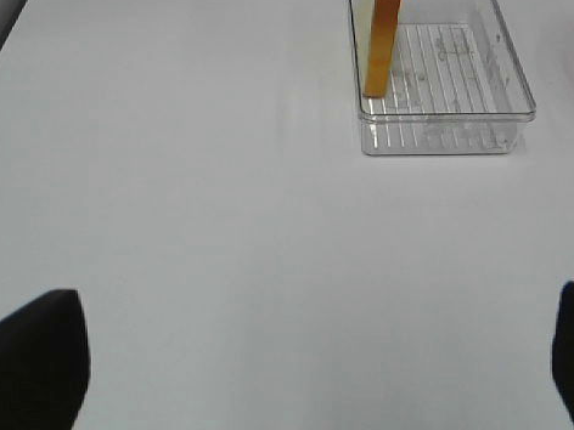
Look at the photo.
How much farther away does point [274, 68] sit than point [232, 245]? A rough figure will do. The additional distance from the camera to point [274, 68], beyond point [232, 245], is 4 inches.
Is point [32, 203] set back farther from the camera than point [434, 72]? no
Report the depth difference of point [353, 3] with respect to point [478, 208]. A rough figure will do. From the camera, point [353, 3] is more distant than point [478, 208] by 5 inches.
dist point [32, 203] to point [232, 245]? A rough figure will do. The estimated distance from point [232, 245] to point [32, 203] is 6 inches.
What is the distance between point [353, 3] and point [478, 208], measured point to point? A rough figure will do. The actual distance between point [353, 3] and point [478, 208] is close to 10 inches.
What's the camera depth reading for point [382, 157]? A rough figure will do. Relative to the camera, point [382, 157] sits at a depth of 19 inches.
